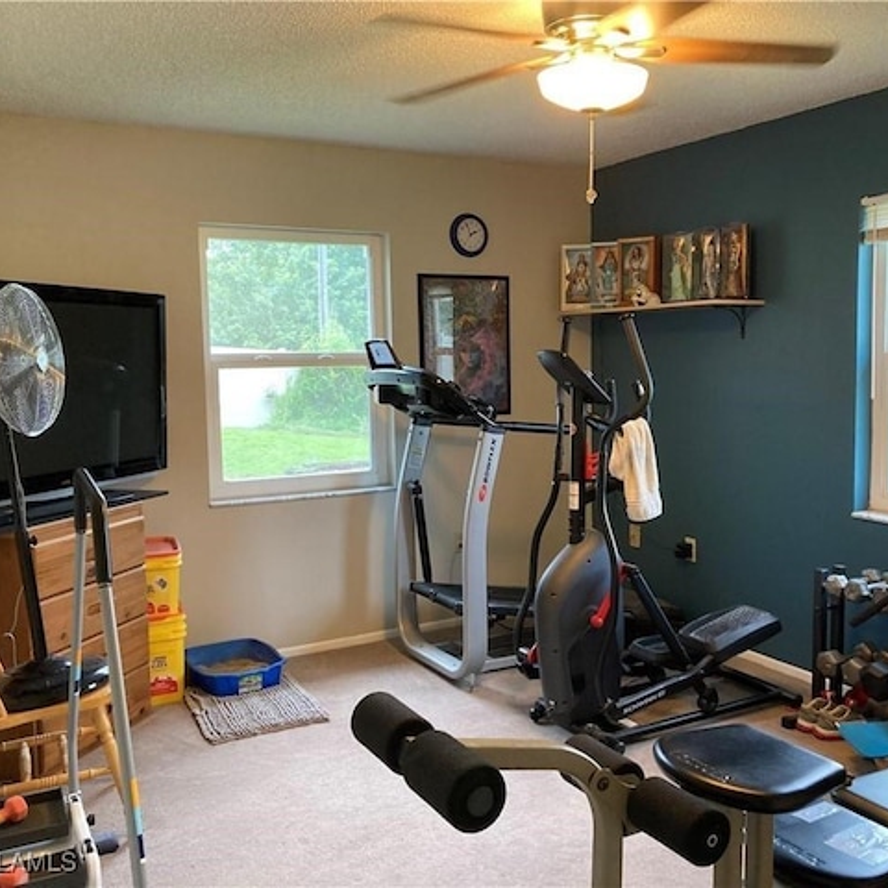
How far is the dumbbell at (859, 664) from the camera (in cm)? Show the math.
Edge pixels: (867, 644), (844, 684)
Actual size: about 16.3 cm
Size in the image = sqrt((867 - 844)^2 + (684 - 644)^2) = 46 px
Focal length: about 960 px
Distance from the camera = focal length * actual size / size in the image = 960 * 16.3 / 46 = 340.2 cm
